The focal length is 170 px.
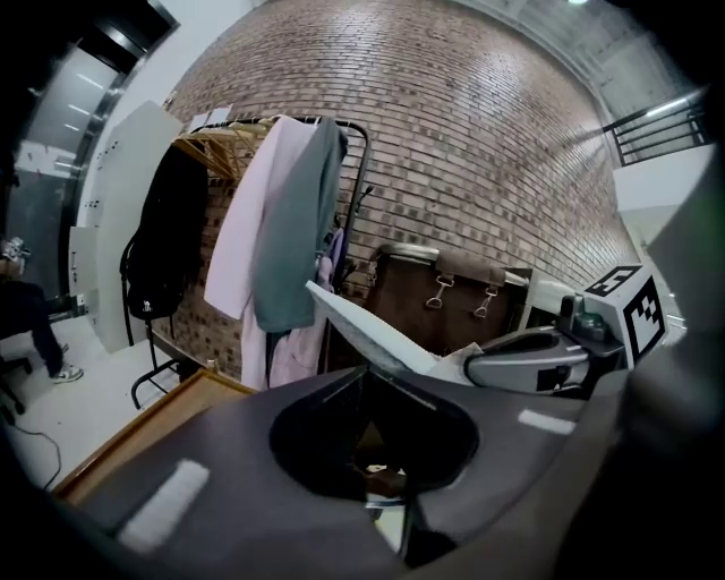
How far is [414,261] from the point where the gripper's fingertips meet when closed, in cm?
23.6

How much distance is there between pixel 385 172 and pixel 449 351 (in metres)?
0.805

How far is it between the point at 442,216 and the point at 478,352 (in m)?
0.796

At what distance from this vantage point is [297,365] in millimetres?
439

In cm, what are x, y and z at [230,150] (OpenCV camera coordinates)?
(-64.1, -66.6, 56.9)

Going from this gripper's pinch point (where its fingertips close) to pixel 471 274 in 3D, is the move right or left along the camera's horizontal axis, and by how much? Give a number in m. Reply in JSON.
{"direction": "right", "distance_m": 0.187}

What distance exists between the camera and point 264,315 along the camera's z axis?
1.016 feet

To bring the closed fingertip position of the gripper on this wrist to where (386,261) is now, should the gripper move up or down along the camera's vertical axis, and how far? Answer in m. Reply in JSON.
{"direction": "up", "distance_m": 0.107}

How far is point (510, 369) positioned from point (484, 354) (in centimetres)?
2.8

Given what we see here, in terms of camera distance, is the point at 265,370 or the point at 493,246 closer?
the point at 265,370

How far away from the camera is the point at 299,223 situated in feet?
1.032

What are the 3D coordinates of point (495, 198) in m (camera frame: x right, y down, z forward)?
(0.728, -0.484, 0.738)

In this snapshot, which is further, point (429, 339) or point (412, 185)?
point (412, 185)

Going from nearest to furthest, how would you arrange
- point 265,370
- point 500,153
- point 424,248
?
point 424,248, point 265,370, point 500,153

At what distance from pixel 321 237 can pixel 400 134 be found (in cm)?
73.4

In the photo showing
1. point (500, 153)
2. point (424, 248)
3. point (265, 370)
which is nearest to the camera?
point (424, 248)

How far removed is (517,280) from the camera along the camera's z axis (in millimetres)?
284

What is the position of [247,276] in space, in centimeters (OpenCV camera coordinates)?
(-24.5, -2.1, 32.4)

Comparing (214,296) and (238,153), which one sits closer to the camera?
(214,296)

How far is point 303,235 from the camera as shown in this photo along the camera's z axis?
1.055 ft

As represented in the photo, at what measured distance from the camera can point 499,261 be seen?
30.81 inches

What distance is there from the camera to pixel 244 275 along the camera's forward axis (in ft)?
1.050

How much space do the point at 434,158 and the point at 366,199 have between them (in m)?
0.433

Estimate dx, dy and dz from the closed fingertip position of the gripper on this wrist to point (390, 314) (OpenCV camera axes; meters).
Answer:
(0.046, 0.001, 0.222)

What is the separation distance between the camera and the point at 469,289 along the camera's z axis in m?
0.291

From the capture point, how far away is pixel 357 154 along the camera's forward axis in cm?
72.2

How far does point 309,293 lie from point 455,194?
0.853m
